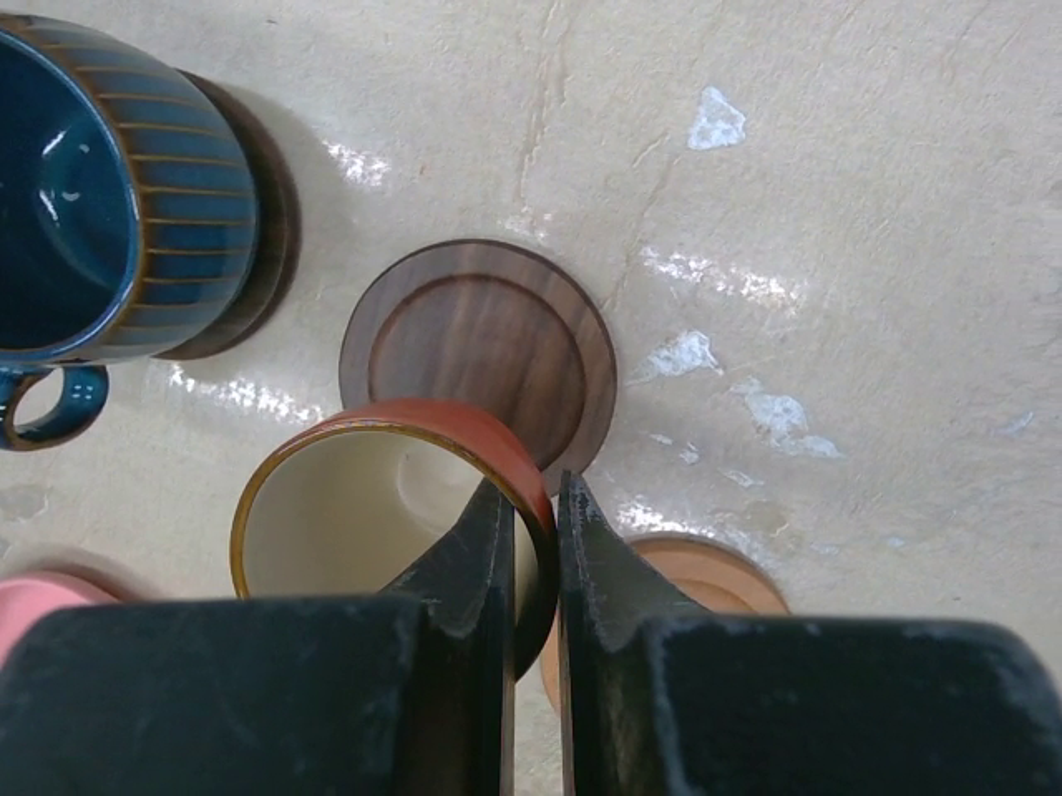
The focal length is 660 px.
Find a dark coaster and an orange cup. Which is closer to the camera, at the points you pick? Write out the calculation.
Dark coaster: pixel (482, 324), depth ≈ 20.5 cm
Orange cup: pixel (355, 496), depth ≈ 15.3 cm
Compare the depths: 15.3 < 20.5
Closer: orange cup
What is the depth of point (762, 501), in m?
0.22
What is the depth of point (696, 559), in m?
0.22
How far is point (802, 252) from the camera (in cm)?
19.8
